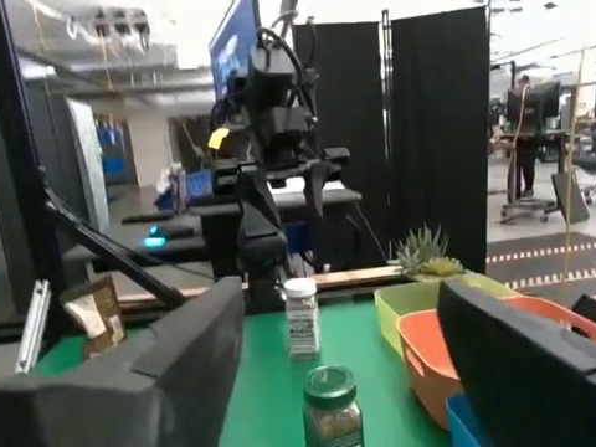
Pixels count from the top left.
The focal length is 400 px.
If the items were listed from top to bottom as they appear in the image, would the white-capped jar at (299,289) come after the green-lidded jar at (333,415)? No
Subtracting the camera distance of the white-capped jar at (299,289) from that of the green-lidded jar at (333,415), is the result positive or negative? Negative
